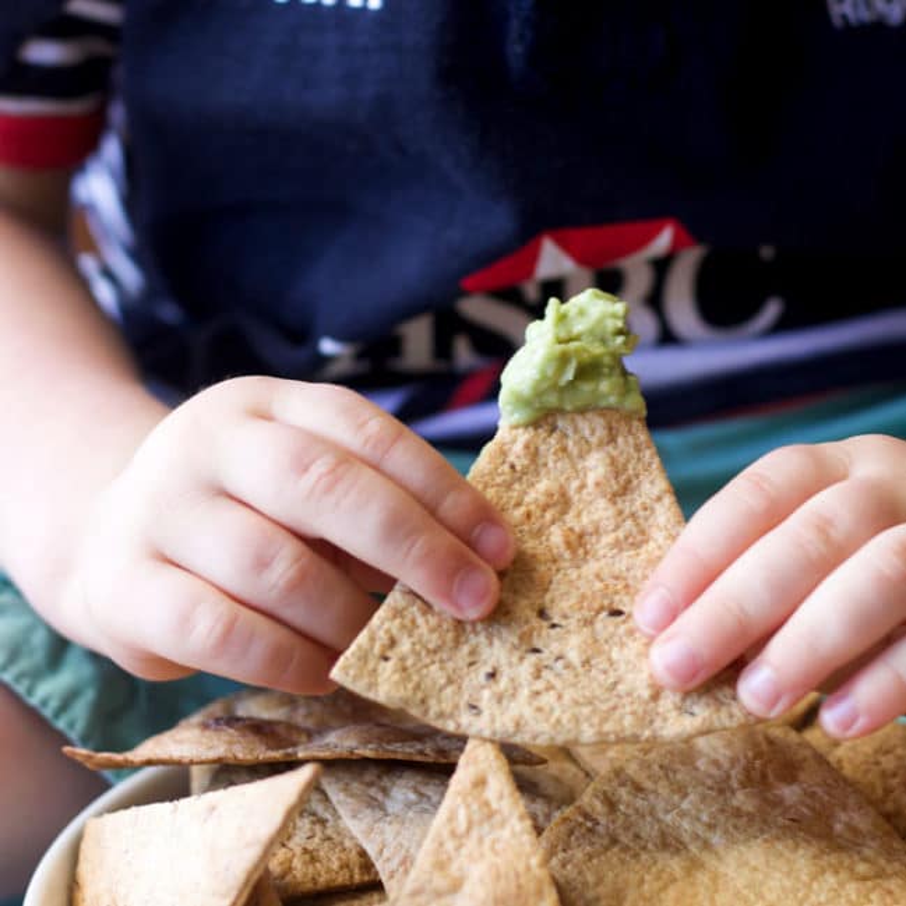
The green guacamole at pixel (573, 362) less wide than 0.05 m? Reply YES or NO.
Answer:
YES
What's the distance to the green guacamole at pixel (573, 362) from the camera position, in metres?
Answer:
0.362 m
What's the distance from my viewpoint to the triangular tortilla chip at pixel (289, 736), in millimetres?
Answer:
396 mm
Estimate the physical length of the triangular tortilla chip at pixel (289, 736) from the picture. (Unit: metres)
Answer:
0.098 m
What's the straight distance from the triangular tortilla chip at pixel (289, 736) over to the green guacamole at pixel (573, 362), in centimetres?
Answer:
10.2 cm
